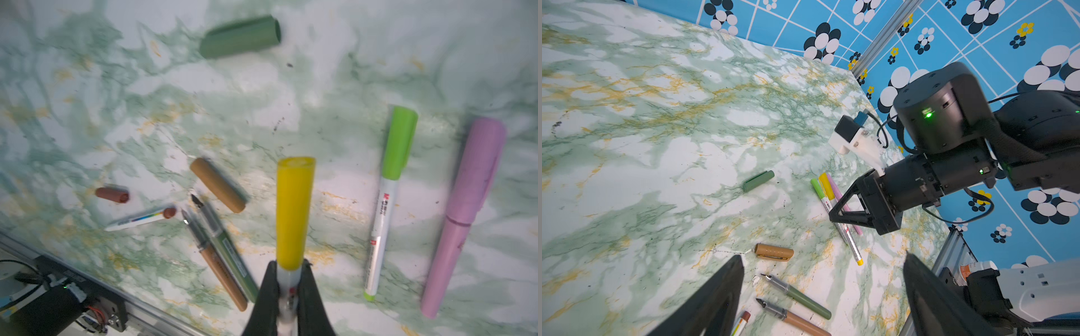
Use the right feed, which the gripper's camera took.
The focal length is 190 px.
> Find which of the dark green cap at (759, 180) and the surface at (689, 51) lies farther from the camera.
The surface at (689, 51).
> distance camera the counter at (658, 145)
Roughly 26.2cm.
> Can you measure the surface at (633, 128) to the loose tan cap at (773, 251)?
Roughly 24.8cm.
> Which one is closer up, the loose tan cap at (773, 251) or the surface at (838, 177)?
The loose tan cap at (773, 251).
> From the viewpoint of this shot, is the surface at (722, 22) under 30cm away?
No.
